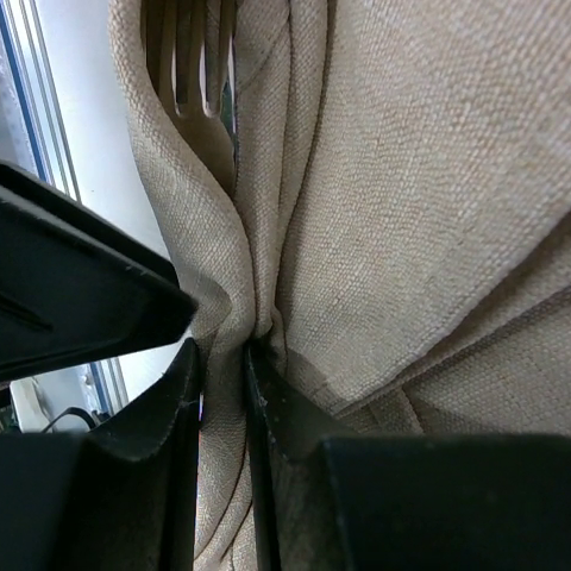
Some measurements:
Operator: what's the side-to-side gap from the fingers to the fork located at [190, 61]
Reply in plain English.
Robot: Measured sideways from the fingers, the position of the fork located at [190, 61] is 0.7 cm left.
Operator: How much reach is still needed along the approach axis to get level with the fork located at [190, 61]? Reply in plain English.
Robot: The fingertips would draw level with the fork located at [190, 61] after a forward move of 3.1 cm.
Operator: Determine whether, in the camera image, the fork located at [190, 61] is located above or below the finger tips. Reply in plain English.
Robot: In the camera image, the fork located at [190, 61] is above the finger tips.
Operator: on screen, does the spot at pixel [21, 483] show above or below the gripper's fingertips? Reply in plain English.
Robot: In the photo, the spot at pixel [21, 483] is below the gripper's fingertips.
